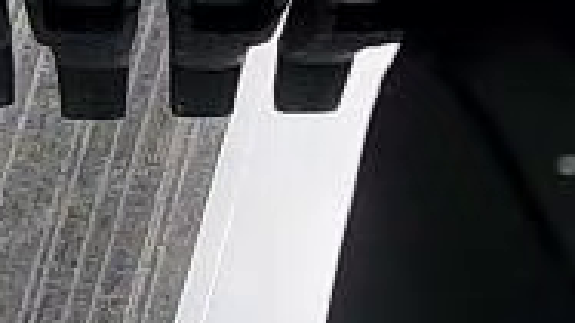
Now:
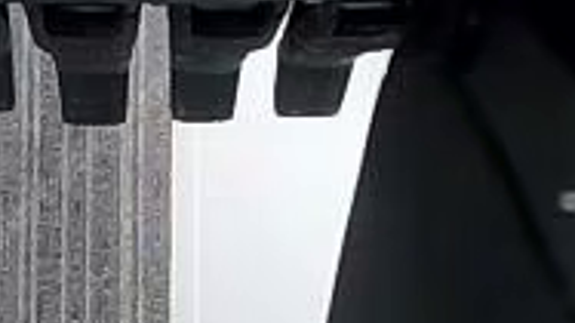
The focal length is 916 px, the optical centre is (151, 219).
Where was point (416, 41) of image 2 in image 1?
on the gripper
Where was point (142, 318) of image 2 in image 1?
out of view
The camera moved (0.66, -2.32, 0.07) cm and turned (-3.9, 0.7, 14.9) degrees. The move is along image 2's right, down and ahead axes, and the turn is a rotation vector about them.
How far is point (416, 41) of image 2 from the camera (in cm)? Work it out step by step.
In image 1: it moves with the camera, so can't triangulate
Depth by eye ≈ 6.3 cm
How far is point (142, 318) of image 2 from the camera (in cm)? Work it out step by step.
In image 1: out of view, so can't triangulate
Depth by eye ≈ 62.0 cm
